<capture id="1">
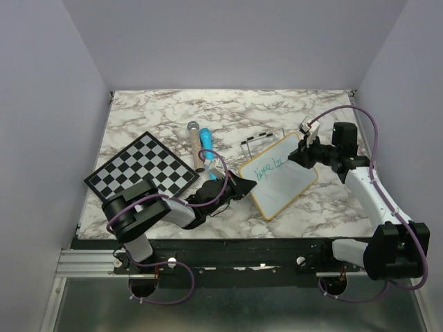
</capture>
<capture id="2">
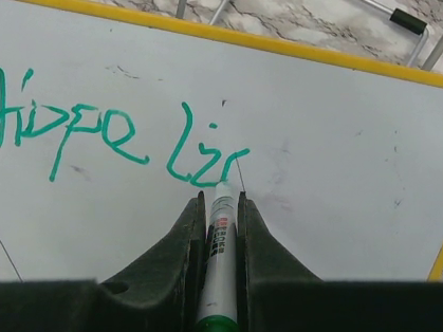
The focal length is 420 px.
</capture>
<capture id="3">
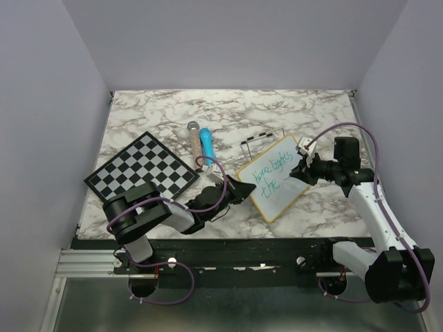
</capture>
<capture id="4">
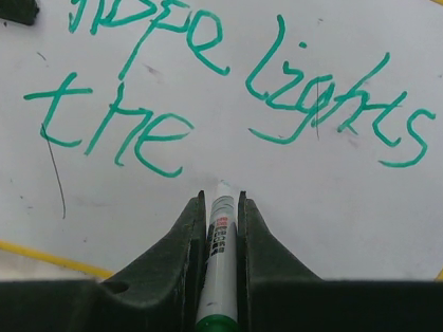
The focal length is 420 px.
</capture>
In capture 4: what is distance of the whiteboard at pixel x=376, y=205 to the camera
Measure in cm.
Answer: 22 cm
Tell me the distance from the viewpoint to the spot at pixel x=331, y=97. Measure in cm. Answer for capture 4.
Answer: 20 cm
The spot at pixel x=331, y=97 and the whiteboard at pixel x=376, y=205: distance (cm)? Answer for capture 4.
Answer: 7 cm
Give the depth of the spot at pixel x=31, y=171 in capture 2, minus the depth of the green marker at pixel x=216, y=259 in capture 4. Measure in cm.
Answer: 10 cm
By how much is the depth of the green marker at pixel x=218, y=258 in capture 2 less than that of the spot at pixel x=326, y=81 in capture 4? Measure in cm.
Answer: 9 cm
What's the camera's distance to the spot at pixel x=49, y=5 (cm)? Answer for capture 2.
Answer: 18 cm
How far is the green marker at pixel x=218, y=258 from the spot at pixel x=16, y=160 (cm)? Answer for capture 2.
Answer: 15 cm
